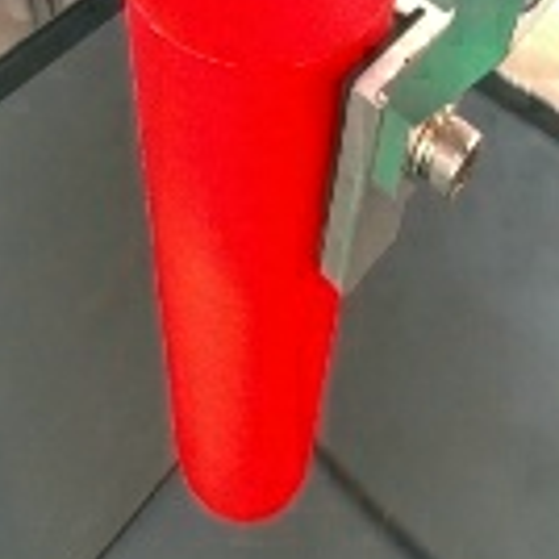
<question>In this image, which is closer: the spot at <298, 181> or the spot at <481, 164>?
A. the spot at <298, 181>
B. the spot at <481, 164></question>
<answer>A.</answer>
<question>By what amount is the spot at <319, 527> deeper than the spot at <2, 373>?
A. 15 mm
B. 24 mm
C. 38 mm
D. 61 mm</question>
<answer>D.</answer>
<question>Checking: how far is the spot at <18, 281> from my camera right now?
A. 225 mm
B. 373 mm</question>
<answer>B.</answer>
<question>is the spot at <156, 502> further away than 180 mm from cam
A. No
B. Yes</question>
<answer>B.</answer>
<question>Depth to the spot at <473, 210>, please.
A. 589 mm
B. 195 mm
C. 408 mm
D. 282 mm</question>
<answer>C.</answer>
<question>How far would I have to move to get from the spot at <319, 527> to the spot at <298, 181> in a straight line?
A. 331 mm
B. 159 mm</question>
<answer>A.</answer>
